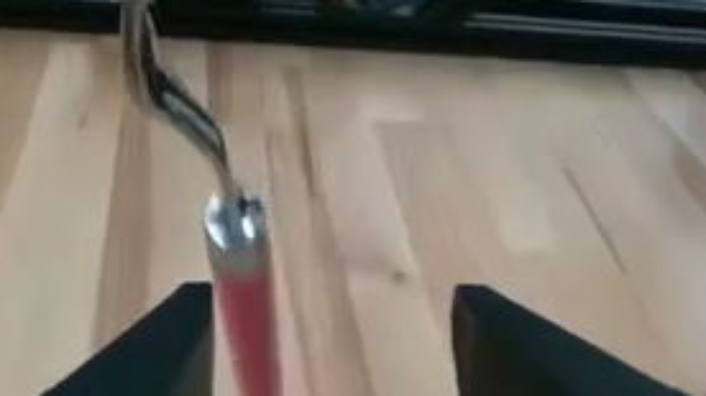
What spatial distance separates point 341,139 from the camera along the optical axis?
42.7 cm

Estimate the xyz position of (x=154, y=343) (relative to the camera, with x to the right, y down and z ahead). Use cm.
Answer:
(-2.0, 1.5, 8.3)

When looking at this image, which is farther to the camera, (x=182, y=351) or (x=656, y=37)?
(x=656, y=37)

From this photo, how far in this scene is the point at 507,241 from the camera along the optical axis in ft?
1.252

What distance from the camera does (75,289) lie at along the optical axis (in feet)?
1.010

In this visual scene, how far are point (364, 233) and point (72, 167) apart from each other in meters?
0.136

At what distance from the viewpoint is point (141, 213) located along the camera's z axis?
13.83 inches

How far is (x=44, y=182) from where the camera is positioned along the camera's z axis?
356 mm

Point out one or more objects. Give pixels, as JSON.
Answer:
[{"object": "red-handled metal fork", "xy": [234, 274]}]

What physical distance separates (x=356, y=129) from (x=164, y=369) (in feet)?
1.191

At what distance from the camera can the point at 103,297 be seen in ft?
1.011

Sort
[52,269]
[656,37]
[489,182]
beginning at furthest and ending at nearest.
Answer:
1. [656,37]
2. [489,182]
3. [52,269]

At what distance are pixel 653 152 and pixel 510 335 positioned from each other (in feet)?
1.338

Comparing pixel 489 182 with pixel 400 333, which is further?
pixel 489 182

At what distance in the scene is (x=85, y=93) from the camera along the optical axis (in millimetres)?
422

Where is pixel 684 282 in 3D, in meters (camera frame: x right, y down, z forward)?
(0.143, 0.036, 0.380)

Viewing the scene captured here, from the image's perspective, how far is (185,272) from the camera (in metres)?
0.327

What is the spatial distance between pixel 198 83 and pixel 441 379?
224 millimetres
